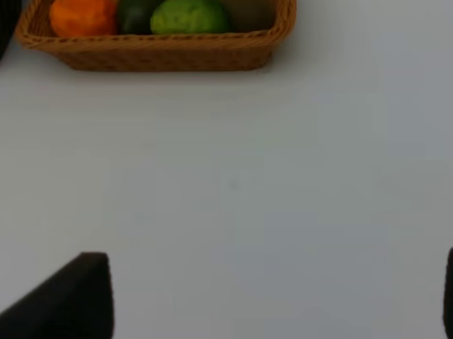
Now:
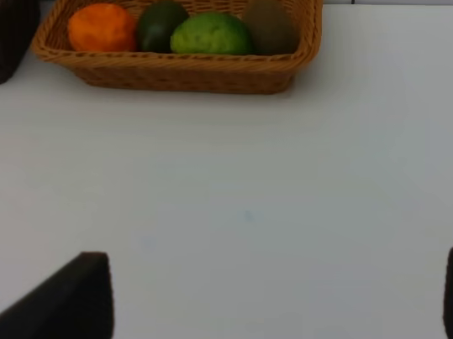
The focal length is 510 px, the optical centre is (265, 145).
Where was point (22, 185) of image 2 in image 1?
[15, 168]
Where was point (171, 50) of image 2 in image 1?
[151, 32]
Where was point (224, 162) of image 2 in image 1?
[209, 137]
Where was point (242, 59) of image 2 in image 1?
[220, 37]
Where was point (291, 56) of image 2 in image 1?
[268, 32]
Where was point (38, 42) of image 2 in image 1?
[21, 30]
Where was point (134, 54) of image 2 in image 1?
[115, 38]
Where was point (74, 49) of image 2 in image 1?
[57, 35]
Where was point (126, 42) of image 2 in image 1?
[107, 26]
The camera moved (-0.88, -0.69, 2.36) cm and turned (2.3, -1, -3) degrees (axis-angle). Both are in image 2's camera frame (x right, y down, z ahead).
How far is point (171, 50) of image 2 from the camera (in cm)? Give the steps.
Match in image 1: (151, 32)
Lens distortion: small
Without the rotation = (151, 32) rotated by (-2.3, 1, 3) degrees = (167, 48)
Shift in x = 167 − 171 = -4 px, too small to triangulate
Estimated depth ≈ 56.2 cm
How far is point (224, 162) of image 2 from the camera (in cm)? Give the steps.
Match in image 1: (209, 137)
Lens distortion: small
Without the rotation = (209, 137) rotated by (-2.3, 1, 3) degrees = (218, 155)
Shift in y = 155 − 162 = -7 px, too small to triangulate
Estimated depth ≈ 49.5 cm
